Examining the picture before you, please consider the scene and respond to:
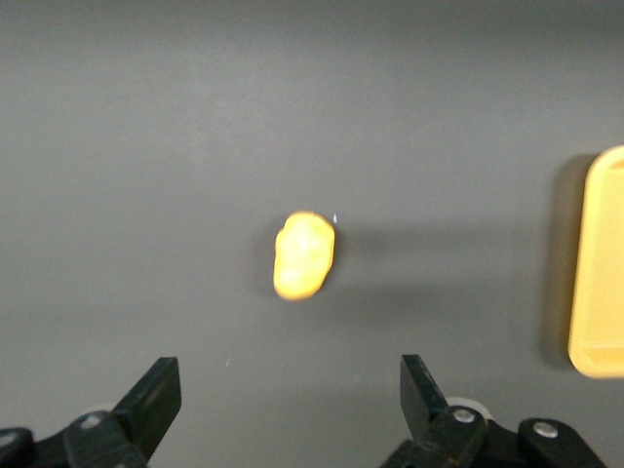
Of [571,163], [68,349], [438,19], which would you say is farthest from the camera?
[68,349]

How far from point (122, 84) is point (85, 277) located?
0.222 metres

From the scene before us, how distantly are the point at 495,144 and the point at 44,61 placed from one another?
48.8 centimetres

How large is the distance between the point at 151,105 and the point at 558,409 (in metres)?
0.608

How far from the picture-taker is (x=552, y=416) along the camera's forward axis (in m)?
0.480

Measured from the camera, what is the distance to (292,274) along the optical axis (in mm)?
388

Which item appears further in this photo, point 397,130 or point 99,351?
point 99,351

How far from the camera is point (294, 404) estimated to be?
47.2 centimetres

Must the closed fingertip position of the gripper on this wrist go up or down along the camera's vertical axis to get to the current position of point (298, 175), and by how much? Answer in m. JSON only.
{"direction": "up", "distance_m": 0.131}

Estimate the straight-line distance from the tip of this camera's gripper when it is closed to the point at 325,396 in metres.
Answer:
0.336

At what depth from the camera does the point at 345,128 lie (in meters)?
0.407

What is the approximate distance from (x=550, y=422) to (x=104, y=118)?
0.454 m

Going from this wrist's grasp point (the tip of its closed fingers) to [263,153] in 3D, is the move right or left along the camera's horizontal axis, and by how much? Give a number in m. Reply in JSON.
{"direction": "left", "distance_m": 0.046}

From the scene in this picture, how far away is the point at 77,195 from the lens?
16.45 inches

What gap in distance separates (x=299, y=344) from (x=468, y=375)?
214mm

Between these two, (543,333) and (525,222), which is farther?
(543,333)

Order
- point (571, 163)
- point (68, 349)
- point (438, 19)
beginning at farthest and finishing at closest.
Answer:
point (68, 349), point (571, 163), point (438, 19)

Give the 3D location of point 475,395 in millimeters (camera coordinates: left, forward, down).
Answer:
(-202, 473, 198)

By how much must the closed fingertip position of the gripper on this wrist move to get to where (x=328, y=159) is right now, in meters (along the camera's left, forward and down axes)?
(-0.025, 0.249, -0.148)

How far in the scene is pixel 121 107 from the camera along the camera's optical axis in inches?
15.75

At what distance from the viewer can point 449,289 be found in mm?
444

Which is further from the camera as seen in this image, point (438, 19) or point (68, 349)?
point (68, 349)

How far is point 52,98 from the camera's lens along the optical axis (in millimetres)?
398

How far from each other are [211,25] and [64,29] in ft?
0.492

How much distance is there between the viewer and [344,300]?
1.465ft

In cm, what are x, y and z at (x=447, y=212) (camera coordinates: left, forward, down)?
(-14.9, 42.6, -3.0)

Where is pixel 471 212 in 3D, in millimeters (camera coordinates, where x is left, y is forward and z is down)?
(-177, 426, -30)
